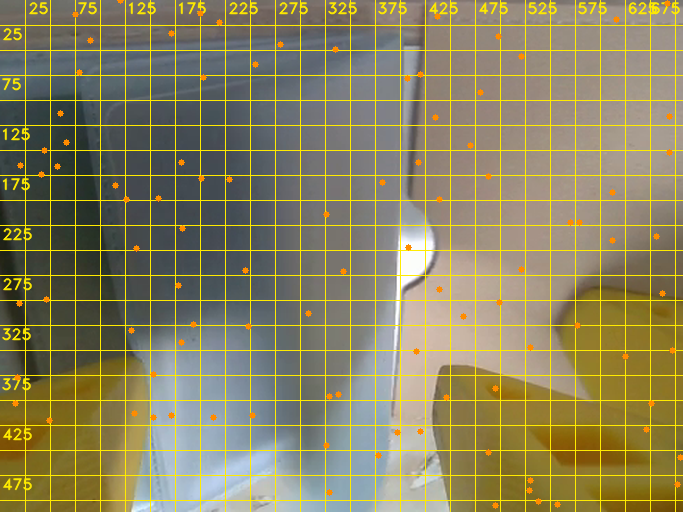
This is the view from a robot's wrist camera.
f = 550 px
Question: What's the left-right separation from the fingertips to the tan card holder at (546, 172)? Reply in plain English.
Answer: Just about 5.1 centimetres right.

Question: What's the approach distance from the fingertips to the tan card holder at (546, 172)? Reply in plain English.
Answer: Approximately 3.0 centimetres.

